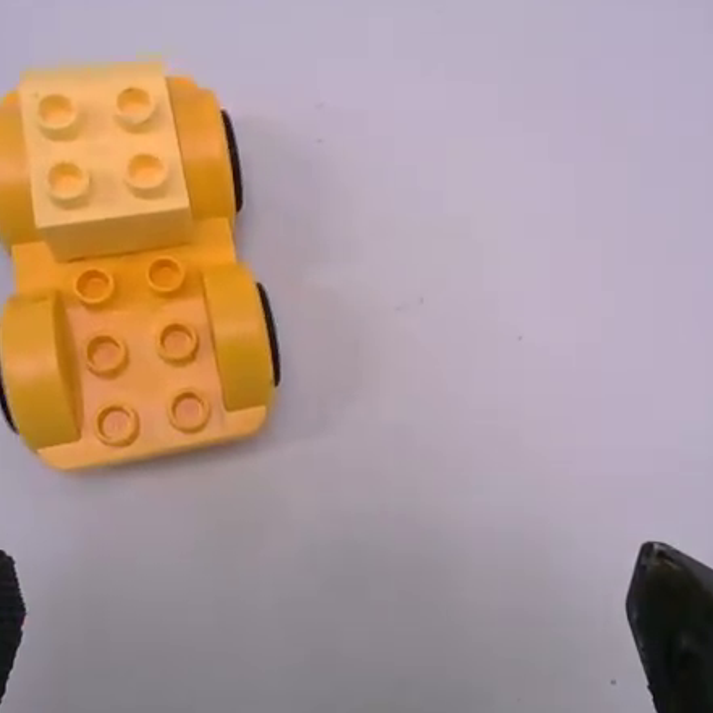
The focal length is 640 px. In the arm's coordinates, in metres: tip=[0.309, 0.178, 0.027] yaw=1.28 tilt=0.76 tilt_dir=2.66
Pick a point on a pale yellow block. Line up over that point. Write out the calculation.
Pale yellow block: at (102, 156)
Going straight down, the gripper lands at: (277, 564)
Offset right in the picture ≈ -0.044 m
Offset up in the picture ≈ 0.086 m
Picture right, in the arm's axes = (cos(yaw), sin(yaw)) = (cos(1.28), sin(1.28)) = (0.287, 0.958)
Picture up, in the arm's axes = (-sin(yaw), cos(yaw)) = (-0.958, 0.287)
Move = offset right * picture right + offset up * picture up = -0.044 * (0.287, 0.958) + 0.086 * (-0.958, 0.287) = (-0.095, -0.017) m
New position = tip + move = (0.309, 0.178) + (-0.095, -0.017) = (0.214, 0.161) m
Length of the move = sqrt((-0.095)^2 + (-0.017)^2) = 0.097 m
Lined up already (within 0.02 m)? 0.097 >= 0.02, so no
